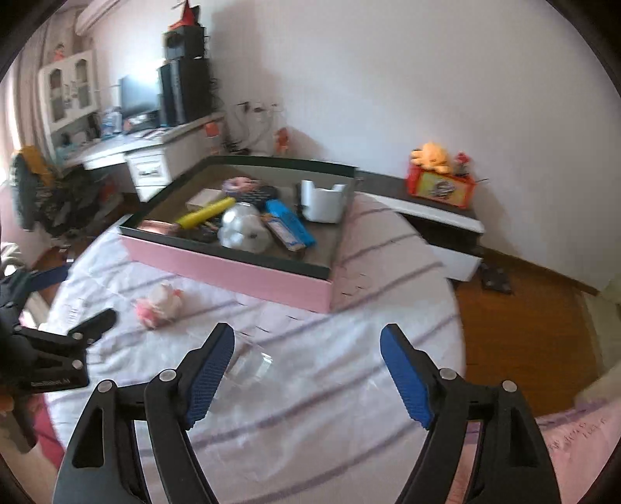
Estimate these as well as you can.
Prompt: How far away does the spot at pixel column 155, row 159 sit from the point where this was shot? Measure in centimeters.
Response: 86.2 cm.

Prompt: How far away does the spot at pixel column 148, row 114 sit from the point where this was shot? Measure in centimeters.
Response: 113.7 cm.

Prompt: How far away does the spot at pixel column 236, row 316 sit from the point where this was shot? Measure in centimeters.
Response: 22.0 cm.

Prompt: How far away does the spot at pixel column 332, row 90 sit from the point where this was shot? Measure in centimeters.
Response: 96.2 cm.

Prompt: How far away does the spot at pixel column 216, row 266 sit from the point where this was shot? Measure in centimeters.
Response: 22.2 cm.

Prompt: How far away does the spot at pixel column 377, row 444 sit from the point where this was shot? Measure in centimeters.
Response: 13.5 cm.

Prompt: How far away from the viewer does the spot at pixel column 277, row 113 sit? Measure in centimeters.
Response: 111.1 cm.

